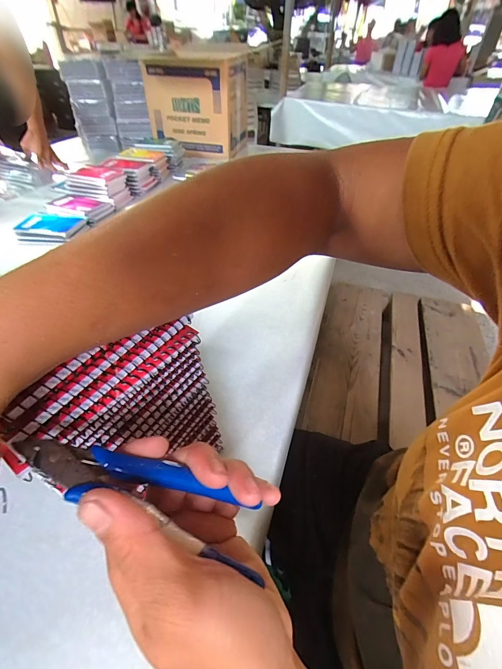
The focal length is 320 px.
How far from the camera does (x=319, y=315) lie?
55.9 cm

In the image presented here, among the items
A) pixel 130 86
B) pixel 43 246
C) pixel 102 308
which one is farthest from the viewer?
pixel 130 86

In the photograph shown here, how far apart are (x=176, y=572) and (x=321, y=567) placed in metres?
0.354

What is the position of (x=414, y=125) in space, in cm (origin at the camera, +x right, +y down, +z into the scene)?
(116.2, -149.1, 224.5)

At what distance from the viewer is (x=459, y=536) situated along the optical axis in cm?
19.1

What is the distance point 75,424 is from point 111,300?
0.314ft

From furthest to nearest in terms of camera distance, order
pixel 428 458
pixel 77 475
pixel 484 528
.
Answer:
pixel 428 458, pixel 484 528, pixel 77 475

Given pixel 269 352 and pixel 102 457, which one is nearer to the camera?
pixel 102 457

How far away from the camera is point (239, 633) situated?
0.116 metres

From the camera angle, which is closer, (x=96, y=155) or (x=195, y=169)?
(x=195, y=169)

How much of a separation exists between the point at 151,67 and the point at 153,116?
0.137 meters

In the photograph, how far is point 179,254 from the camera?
13.4cm

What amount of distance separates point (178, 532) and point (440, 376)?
1.353 metres

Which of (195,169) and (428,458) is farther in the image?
(195,169)

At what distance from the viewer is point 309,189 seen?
0.571 feet

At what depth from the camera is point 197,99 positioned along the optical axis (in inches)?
41.76

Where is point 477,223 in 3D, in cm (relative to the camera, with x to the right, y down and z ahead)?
(11.6, -5.7, 16.1)

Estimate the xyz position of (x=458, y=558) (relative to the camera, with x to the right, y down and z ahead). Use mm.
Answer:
(127, 137, 193)

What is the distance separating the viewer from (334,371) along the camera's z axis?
1.255 metres

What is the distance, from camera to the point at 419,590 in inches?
8.16

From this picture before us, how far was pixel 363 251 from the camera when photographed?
20.2cm

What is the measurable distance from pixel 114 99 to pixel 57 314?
4.568 feet

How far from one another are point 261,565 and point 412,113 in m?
2.854
